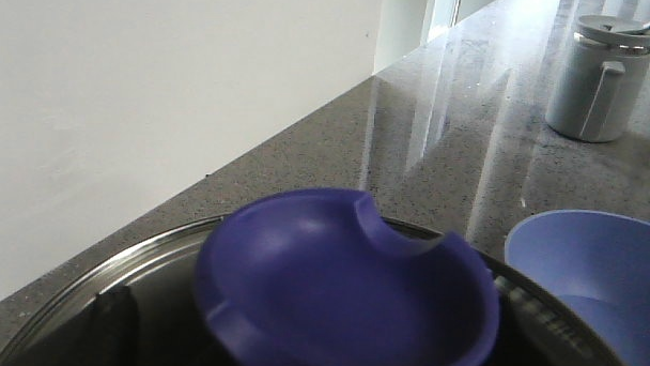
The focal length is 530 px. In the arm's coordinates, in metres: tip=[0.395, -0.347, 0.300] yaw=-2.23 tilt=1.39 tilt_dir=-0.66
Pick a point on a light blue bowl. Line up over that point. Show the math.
Light blue bowl: at (587, 256)
Spot straight below the gripper: (306, 328)
Gap right in the image ≈ 0.197 m
Gap up in the image ≈ 0.202 m
Image right, in the arm's axes = (cos(yaw), sin(yaw)) = (cos(-2.23), sin(-2.23)) = (-0.612, -0.790)
Image up, in the arm's axes = (-sin(yaw), cos(yaw)) = (0.790, -0.612)
Move = gap right × image right + gap up × image up = 0.197 × (-0.612, -0.790) + 0.202 × (0.790, -0.612) = (0.039, -0.279) m
Target = tip + move = (0.395, -0.347) + (0.039, -0.279) = (0.434, -0.626) m
Length of the move = √(0.039² + (-0.279)²) = 0.282 m
Already lined up (within 0.02 m)? 0.282 ≥ 0.02, so no
